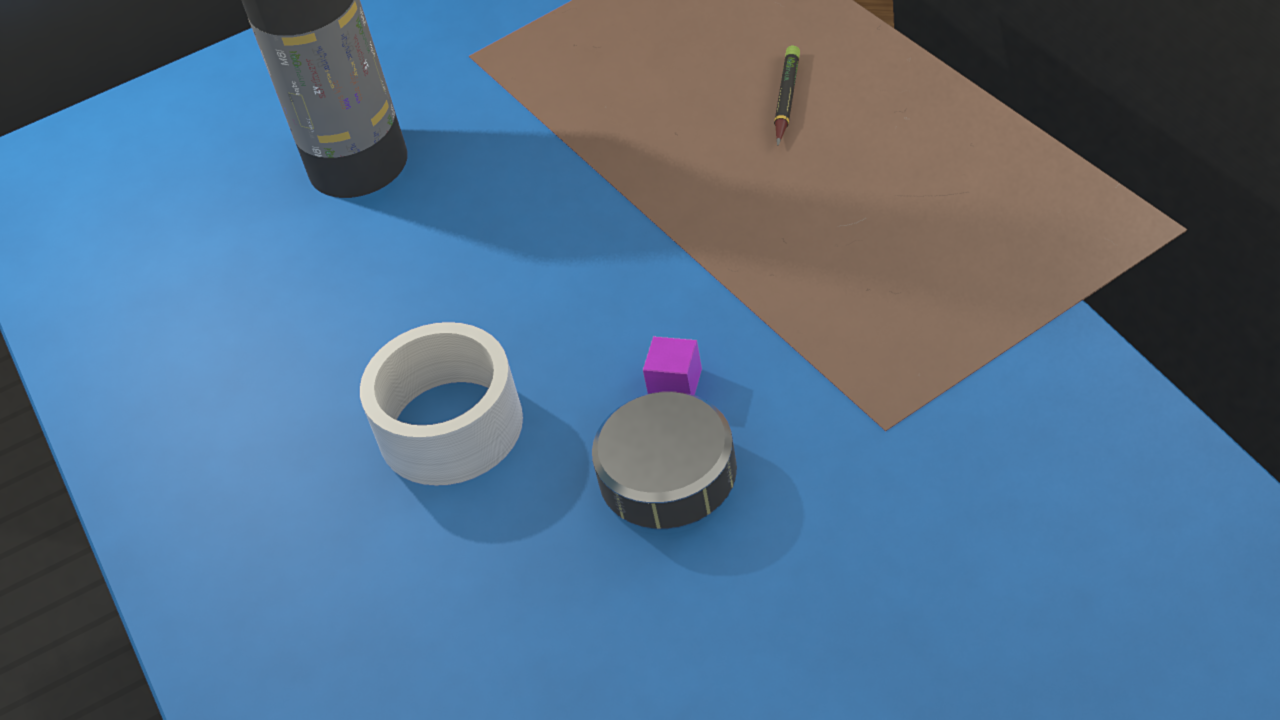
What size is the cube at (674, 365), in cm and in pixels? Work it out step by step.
Actual span ≈ 3.7 cm
Opposite edges: (644, 365), (701, 366)
Span in pixels = sqrt((701 - 644)^2 + (366 - 365)^2) = 57 px
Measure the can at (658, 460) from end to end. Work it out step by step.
Actual span ≈ 8.2 cm
Opposite edges: (596, 471), (733, 449)
Span in pixels = sqrt((733 - 596)^2 + (471 - 449)^2) = 139 px
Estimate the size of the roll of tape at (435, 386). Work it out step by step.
Actual span ≈ 10.5 cm
Opposite edges: (416, 328), (467, 479)
Span in pixels = sqrt((467 - 416)^2 + (479 - 328)^2) = 159 px
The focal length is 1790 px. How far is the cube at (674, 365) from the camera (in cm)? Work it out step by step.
Depth = focal length * actual span / span in pixels = 1790 * 3.7 / 57 = 116.2 cm
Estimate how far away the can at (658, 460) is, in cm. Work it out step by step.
Depth = focal length * actual span / span in pixels = 1790 * 8.2 / 139 = 105.6 cm
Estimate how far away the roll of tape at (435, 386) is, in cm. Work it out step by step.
Depth = focal length * actual span / span in pixels = 1790 * 10.5 / 159 = 118.2 cm
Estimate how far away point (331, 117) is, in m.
1.255
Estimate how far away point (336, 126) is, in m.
1.261
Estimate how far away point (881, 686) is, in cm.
98.1
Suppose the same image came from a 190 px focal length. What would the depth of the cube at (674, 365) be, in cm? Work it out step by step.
Depth = focal length * actual span / span in pixels = 190 * 3.7 / 57 = 12.3 cm
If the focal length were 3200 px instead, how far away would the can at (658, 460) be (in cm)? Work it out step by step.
Depth = focal length * actual span / span in pixels = 3200 * 8.2 / 139 = 188.8 cm
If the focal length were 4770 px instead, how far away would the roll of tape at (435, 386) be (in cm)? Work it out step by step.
Depth = focal length * actual span / span in pixels = 4770 * 10.5 / 159 = 315.0 cm
